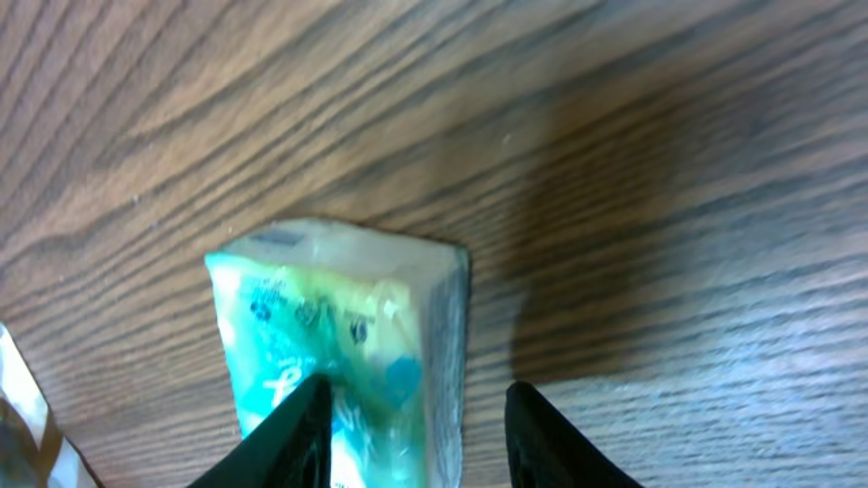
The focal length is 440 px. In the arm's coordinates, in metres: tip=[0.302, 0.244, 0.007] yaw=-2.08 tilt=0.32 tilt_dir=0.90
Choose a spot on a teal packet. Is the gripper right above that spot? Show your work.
Teal packet: pixel (342, 293)
Going straight down, the gripper lands at: (429, 403)
Gap right in the image ≈ -0.016 m
Gap up in the image ≈ 0.028 m
Image right, in the arm's axes = (cos(yaw), sin(yaw)) = (cos(-2.08), sin(-2.08)) = (-0.487, -0.873)
Image up, in the arm's axes = (-sin(yaw), cos(yaw)) = (0.873, -0.487)
Move = gap right * image right + gap up * image up = -0.016 * (-0.487, -0.873) + 0.028 * (0.873, -0.487) = (0.032, 0.000) m
New position = tip + move = (0.302, 0.244) + (0.032, 0.000) = (0.334, 0.244) m
Distance to move = sqrt(0.032^2 + 0.000^2) = 0.032 m
Lined up (within 0.02 m)? 0.032 >= 0.02, so no
